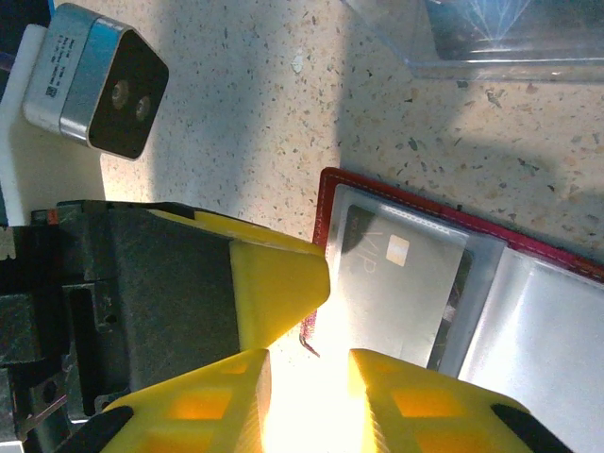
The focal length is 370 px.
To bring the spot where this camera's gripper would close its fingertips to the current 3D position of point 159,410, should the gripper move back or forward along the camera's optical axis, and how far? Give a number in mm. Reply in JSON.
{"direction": "back", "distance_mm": 30}

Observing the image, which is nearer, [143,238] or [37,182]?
[143,238]

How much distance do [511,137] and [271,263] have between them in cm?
8.4

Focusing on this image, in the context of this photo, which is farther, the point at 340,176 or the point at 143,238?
the point at 340,176

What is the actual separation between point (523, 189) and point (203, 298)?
103 millimetres

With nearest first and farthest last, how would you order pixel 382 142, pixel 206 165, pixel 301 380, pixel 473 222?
pixel 473 222
pixel 382 142
pixel 301 380
pixel 206 165

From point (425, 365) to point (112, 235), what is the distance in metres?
0.12

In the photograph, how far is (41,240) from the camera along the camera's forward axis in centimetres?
11.3

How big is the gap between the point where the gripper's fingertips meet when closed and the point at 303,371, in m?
0.14

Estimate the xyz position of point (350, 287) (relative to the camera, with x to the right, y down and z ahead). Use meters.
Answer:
(0.021, 0.025, 0.164)

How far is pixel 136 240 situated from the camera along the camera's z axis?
0.10 metres

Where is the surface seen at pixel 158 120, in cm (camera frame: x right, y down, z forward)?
(-12.0, -9.0, 30.2)

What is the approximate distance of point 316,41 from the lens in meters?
0.16

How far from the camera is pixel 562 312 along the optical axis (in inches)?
4.23

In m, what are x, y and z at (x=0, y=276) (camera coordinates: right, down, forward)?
(-0.085, 0.013, 0.103)

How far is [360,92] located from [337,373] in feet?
0.47

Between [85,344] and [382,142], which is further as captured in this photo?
[382,142]

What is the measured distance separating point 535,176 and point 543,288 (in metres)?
0.03

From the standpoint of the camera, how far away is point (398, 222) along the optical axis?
0.455 feet

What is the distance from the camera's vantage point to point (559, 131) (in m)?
0.10

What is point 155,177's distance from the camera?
0.33m

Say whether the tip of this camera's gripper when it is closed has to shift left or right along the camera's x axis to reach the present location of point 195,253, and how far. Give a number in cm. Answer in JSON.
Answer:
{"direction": "left", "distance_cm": 3.1}

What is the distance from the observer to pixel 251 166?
0.720 ft

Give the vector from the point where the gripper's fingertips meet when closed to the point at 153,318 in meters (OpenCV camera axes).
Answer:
(-0.043, -0.010, 0.009)

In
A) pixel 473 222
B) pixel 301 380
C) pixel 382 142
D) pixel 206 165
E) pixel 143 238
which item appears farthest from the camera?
pixel 206 165

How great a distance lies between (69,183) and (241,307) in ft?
0.30

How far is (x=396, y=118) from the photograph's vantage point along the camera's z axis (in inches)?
5.58
